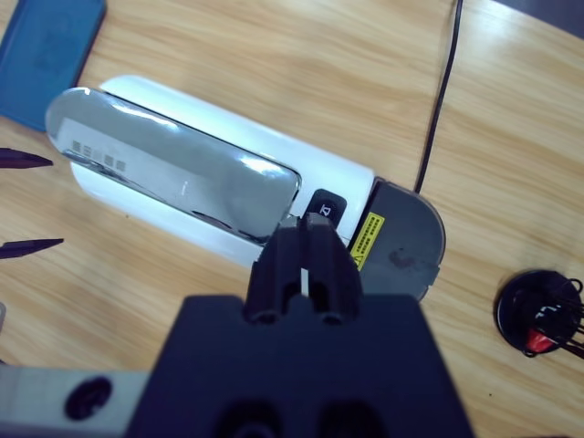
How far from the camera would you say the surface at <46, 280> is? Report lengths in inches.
I'd estimate 16.7 in.
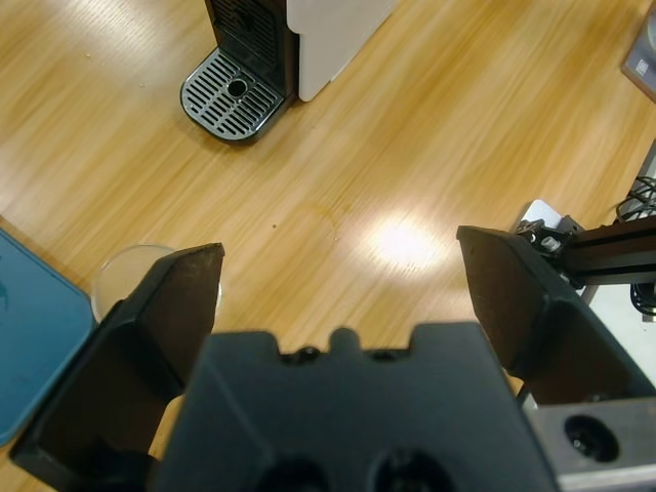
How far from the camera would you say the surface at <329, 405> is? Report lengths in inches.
I'd estimate 1.8 in.
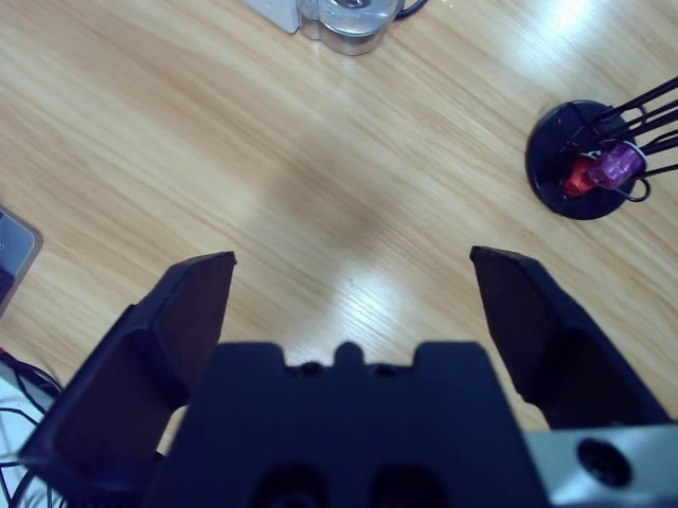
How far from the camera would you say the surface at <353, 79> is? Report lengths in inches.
I'd estimate 11.1 in.
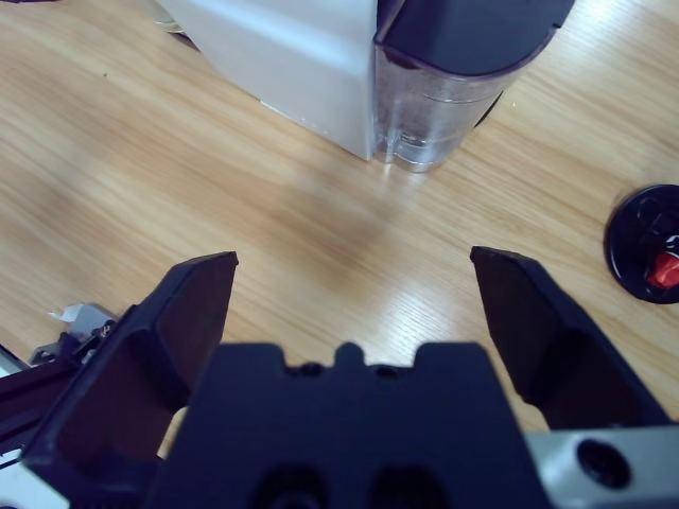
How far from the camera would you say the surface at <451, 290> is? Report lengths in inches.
I'd estimate 12.2 in.
